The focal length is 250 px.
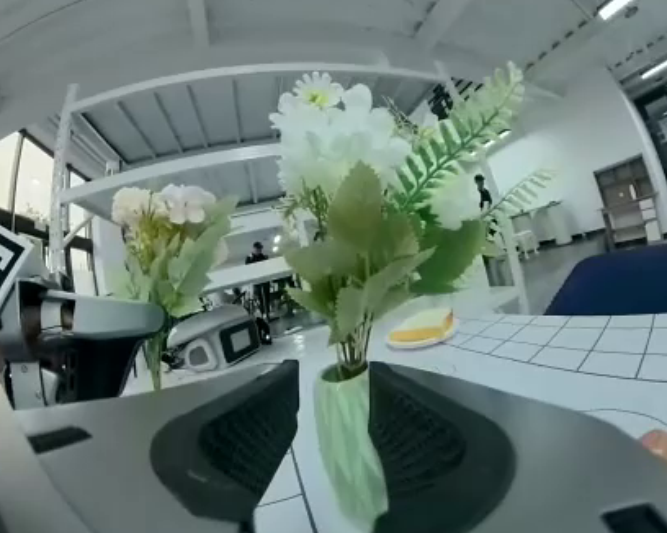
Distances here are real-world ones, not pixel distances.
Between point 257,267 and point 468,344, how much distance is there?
2.126 feet

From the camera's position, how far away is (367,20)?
4.977 ft

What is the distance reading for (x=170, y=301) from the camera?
0.215 meters

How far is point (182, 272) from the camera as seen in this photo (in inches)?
8.70

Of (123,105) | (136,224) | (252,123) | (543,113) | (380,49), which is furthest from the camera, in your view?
(543,113)

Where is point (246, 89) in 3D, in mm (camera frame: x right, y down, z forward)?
(-416, -828, 953)

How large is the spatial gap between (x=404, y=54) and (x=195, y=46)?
1.773 meters

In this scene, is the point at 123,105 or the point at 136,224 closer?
the point at 136,224

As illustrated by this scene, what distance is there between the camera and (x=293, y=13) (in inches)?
52.08

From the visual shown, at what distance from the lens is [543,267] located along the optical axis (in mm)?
2887

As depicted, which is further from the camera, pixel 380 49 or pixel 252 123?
pixel 380 49

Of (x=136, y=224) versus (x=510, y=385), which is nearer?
(x=136, y=224)

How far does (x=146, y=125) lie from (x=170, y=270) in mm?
1299

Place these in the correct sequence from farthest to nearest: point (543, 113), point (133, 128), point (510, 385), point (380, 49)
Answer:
point (543, 113) → point (380, 49) → point (133, 128) → point (510, 385)

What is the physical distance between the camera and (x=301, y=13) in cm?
134.0

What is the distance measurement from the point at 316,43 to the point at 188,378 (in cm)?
233.8

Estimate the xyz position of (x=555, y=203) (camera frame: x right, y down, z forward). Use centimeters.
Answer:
(390.9, -102.0, 339.2)

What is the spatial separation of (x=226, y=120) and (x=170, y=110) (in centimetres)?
30.4

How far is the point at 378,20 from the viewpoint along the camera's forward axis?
1526mm

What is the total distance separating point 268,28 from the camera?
1402 millimetres

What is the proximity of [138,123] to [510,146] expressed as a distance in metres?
5.460

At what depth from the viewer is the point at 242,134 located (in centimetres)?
132.7

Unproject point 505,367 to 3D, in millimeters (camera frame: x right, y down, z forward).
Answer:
(239, 145, 296)
